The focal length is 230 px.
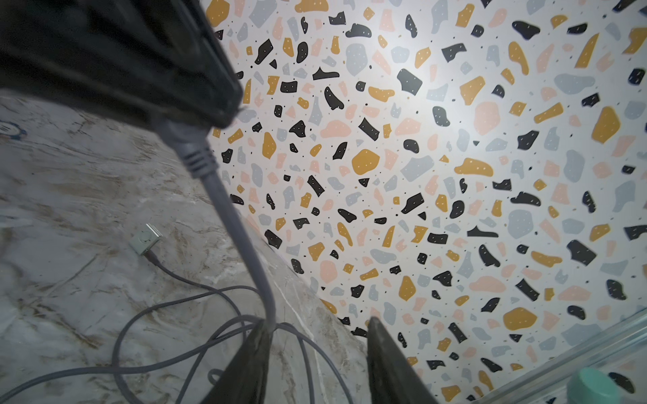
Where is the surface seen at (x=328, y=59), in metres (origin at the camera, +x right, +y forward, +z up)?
(0.024, 0.527, 0.305)

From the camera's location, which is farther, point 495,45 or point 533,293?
point 533,293

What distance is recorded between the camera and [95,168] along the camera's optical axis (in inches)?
16.39

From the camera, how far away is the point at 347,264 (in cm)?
61.4

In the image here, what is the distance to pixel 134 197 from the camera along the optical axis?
431mm

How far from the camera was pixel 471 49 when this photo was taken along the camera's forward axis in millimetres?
473

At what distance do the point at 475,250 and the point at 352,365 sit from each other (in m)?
0.383

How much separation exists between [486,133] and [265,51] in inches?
21.28

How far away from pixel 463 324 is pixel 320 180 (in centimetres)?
49.3

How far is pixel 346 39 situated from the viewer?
51.2 centimetres

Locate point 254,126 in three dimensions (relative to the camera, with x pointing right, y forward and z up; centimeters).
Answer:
(-17.0, 59.9, 18.3)

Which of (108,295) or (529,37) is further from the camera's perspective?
(529,37)

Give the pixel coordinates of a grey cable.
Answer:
[227, 216]

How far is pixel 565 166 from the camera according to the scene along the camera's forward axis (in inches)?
18.68

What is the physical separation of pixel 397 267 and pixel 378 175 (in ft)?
0.745

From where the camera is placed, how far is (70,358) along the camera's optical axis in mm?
243

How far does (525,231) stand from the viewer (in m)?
0.509

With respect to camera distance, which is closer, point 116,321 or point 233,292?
point 116,321
